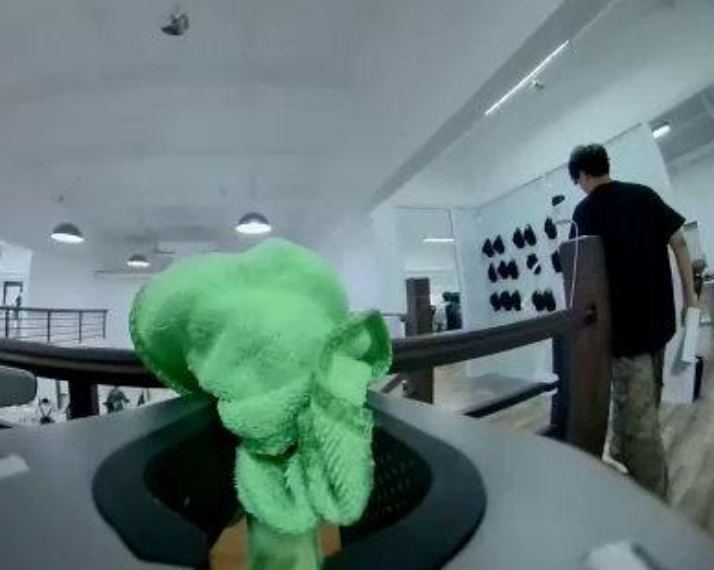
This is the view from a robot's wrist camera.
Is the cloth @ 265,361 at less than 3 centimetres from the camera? No.
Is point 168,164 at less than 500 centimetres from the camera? Yes.
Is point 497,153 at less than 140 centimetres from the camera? No.
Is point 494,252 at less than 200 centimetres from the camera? No.
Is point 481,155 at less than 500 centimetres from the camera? Yes.
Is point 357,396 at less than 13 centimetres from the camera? Yes.
